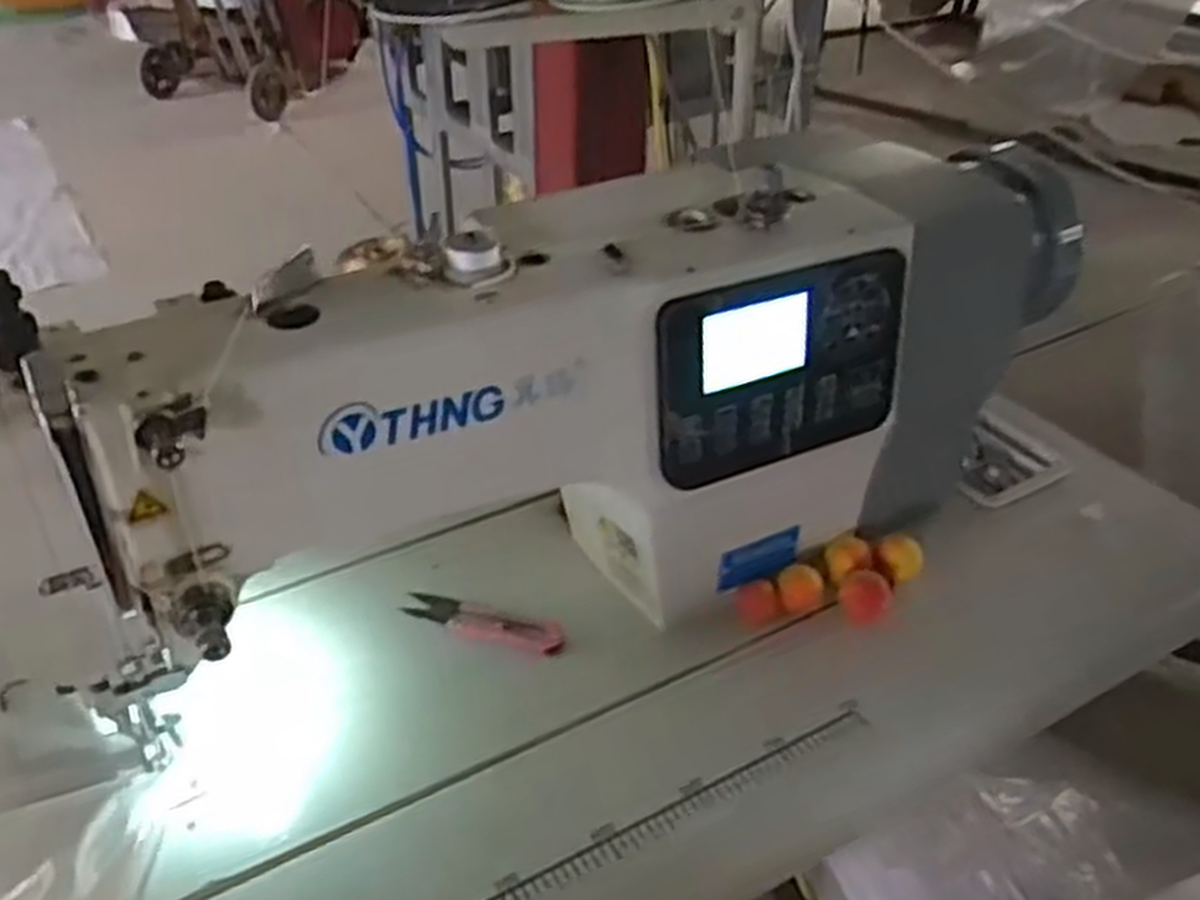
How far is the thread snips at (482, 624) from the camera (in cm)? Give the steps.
Edges: (405, 605), (565, 646)
Physical size ≈ 9.6 cm
Apparent size = sqrt((565 - 405)^2 + (646 - 605)^2) = 165 px
Focal length ≈ 1060 px
Depth = focal length * physical size / apparent size = 1060 * 9.6 / 165 = 61.7 cm
